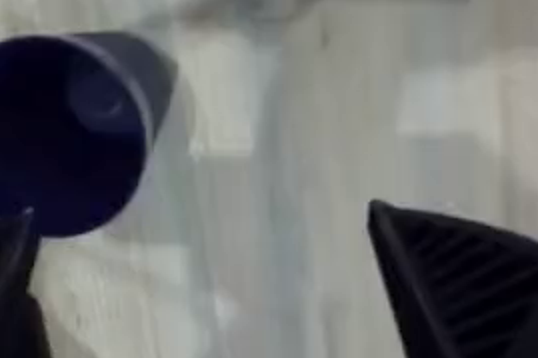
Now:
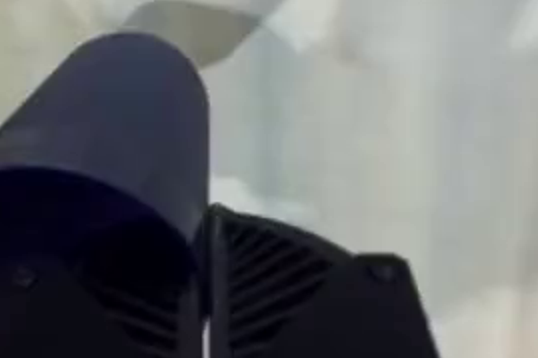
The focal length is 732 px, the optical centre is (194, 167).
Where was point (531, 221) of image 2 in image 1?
[495, 180]
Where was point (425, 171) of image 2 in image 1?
[400, 146]
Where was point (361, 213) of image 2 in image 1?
[350, 196]
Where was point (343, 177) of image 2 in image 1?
[331, 163]
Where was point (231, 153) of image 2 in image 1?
[231, 155]
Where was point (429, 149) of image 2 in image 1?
[401, 125]
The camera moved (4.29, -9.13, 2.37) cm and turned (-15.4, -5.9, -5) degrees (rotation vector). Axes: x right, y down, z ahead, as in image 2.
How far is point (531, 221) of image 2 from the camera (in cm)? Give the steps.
Match in image 1: (495, 180)
Lens distortion: small
With the camera's turn undone = (495, 180) rotated by (15.4, 5.9, 5) degrees = (604, 7)
Disparity in y = 7 − 221 = -214 px
Pixels from centre = 7 − 167 = -160 px
Depth = (focal length × move down − pixels from centre × move ahead) ÷ disparity = (732 × (-9.13) − (-160) × 2.37) ÷ (-214) = (-6683.16 − (-379.2)) ÷ (-214) = -6303.96 ÷ (-214) = 29.5 cm
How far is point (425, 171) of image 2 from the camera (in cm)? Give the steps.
Match in image 1: (400, 146)
Lens distortion: small
With the camera's turn undone = (400, 146) rotated by (15.4, 5.9, 5) degrees = (506, -38)
Disparity in y = -38 − 171 = -209 px
Pixels from centre = -38 − 167 = -205 px
Depth = (focal length × move down − pixels from centre × move ahead) ÷ disparity = (732 × (-9.13) − (-205) × 2.37) ÷ (-209) = (-6683.16 − (-485.85)) ÷ (-209) = -6197.31 ÷ (-209) = 29.7 cm
